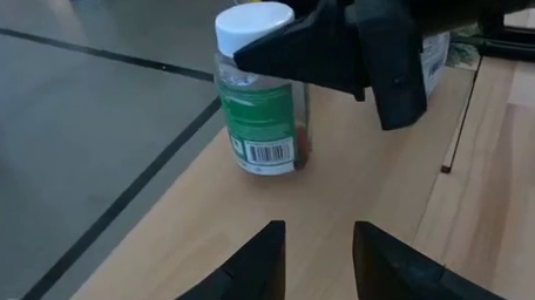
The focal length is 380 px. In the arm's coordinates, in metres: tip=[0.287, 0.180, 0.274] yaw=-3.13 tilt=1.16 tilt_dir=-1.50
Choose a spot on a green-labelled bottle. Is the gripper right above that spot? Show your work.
Green-labelled bottle: at (262, 90)
Going straight down, the gripper lands: below the image
Offset right in the image ~ -0.033 m
Offset up in the image ~ 0.143 m
Image right, in the arm's axes = (cos(yaw), sin(yaw)) = (cos(-3.13), sin(-3.13)) = (-1.000, -0.012)
Image up, in the arm's axes = (-sin(yaw), cos(yaw)) = (0.012, -1.000)
Move = offset right * image right + offset up * image up = -0.033 * (-1.000, -0.012) + 0.143 * (0.012, -1.000) = (0.035, -0.143) m
New position = tip + move = (0.287, 0.180) + (0.035, -0.143) = (0.322, 0.037) m
Length of the move = sqrt(0.035**2 + (-0.143)**2) = 0.147 m
Lined up (within 0.02 m)? 0.147 >= 0.02, so no
